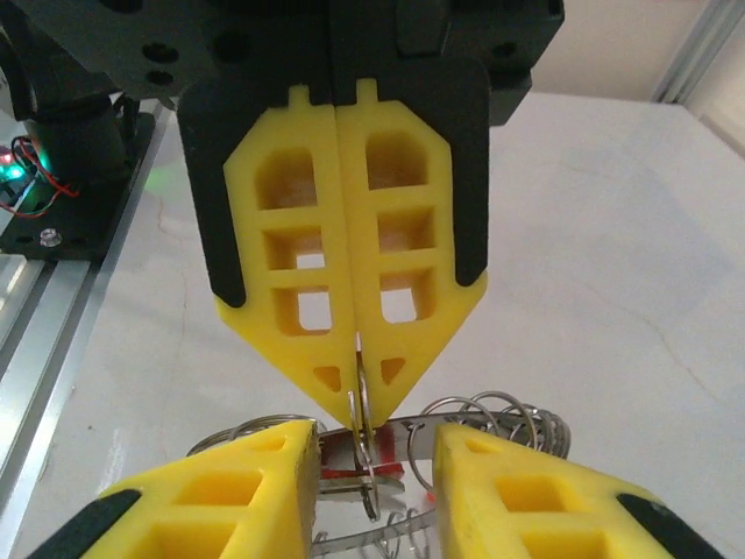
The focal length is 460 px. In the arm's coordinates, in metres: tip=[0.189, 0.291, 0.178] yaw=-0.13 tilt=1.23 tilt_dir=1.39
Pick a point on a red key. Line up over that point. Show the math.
Red key: at (339, 473)
Going straight down, the gripper lands at: (376, 443)
Gap right in the image ≈ -0.007 m
Gap up in the image ≈ -0.003 m
Image right, in the arm's axes = (cos(yaw), sin(yaw)) = (cos(-0.13), sin(-0.13)) = (0.992, -0.130)
Image up, in the arm's axes = (-sin(yaw), cos(yaw)) = (0.130, 0.992)
Move = gap right × image right + gap up × image up = -0.007 × (0.992, -0.130) + (-0.003) × (0.130, 0.992) = (-0.007, -0.002) m
New position = tip + move = (0.189, 0.291) + (-0.007, -0.002) = (0.182, 0.289) m
Length of the move = √((-0.007)² + (-0.002)²) = 0.007 m
Lined up already (within 0.02 m)? 0.007 < 0.02, so yes
